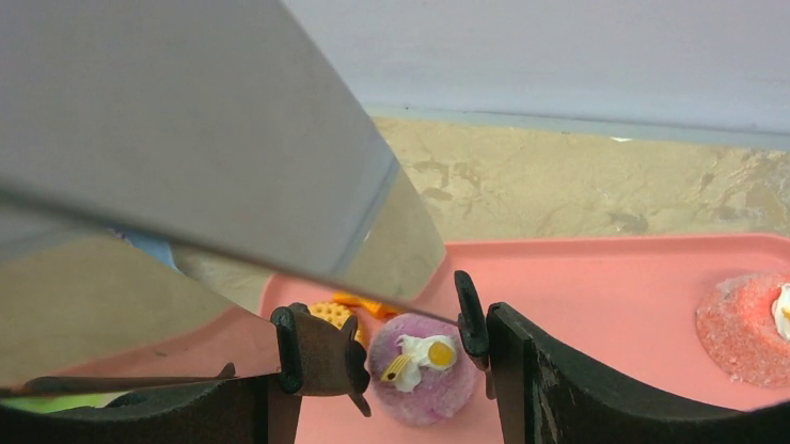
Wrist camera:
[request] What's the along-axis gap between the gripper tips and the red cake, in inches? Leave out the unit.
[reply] 0.7
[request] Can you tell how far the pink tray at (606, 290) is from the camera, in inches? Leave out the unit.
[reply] 9.9
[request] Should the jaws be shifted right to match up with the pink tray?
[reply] Yep
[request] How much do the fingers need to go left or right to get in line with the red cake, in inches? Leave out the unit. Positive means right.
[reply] 6.3
